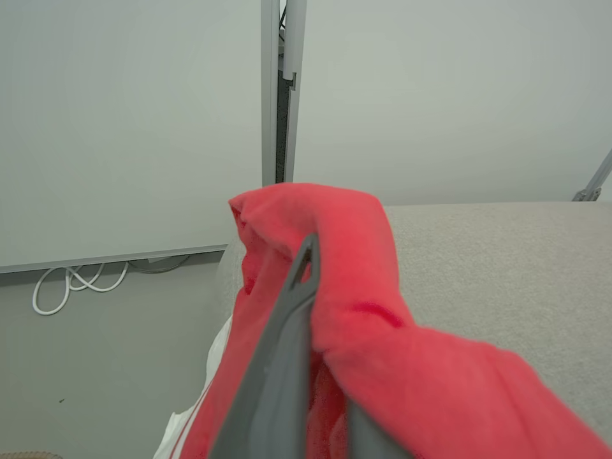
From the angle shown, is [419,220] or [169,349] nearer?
[419,220]

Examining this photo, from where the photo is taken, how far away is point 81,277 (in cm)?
79.7

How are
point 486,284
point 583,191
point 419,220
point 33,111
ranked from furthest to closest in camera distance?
1. point 583,191
2. point 33,111
3. point 419,220
4. point 486,284

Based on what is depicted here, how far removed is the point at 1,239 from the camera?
0.674m

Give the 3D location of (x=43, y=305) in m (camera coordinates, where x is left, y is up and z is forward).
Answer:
(0.597, -0.173, 0.734)

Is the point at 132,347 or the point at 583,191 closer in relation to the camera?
the point at 132,347

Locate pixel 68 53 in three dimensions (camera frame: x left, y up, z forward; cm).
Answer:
(38.1, 28.3, 50.7)

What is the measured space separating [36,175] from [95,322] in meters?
0.327

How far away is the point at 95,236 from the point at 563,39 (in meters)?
1.151

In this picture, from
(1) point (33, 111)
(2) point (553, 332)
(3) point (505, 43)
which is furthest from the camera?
(3) point (505, 43)

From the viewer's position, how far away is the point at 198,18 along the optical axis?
0.516 m

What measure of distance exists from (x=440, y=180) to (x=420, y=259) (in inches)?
21.01

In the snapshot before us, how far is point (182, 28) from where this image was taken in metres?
0.520

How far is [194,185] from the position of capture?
0.699 m

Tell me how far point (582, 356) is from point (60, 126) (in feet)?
2.721

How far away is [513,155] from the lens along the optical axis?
83.5cm

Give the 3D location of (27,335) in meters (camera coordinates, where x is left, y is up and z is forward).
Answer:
(0.584, -0.223, 0.674)

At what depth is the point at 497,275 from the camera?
0.371m

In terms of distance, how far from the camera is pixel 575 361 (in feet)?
0.923

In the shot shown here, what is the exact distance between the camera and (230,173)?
2.302 ft

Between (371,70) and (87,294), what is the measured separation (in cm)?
82.0

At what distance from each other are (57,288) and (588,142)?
59.70 inches
